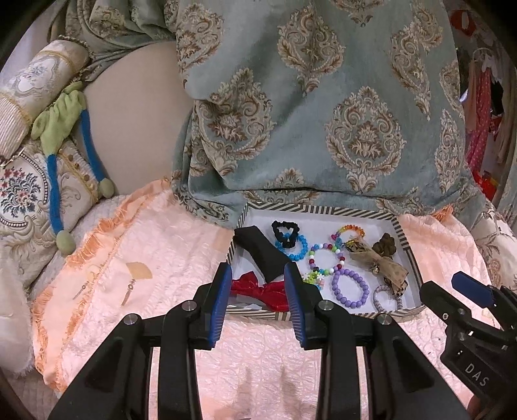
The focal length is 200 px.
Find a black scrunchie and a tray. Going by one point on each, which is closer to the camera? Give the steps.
Black scrunchie: at (288, 242), depth ≈ 34.0 cm
Tray: at (318, 222), depth ≈ 39.5 cm
Compare the depths: 34.0 < 39.5
Answer: black scrunchie
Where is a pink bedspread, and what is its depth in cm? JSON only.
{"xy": [257, 373], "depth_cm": 18.9}
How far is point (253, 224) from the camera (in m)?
0.397
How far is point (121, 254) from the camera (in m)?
0.344
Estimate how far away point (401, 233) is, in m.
0.324
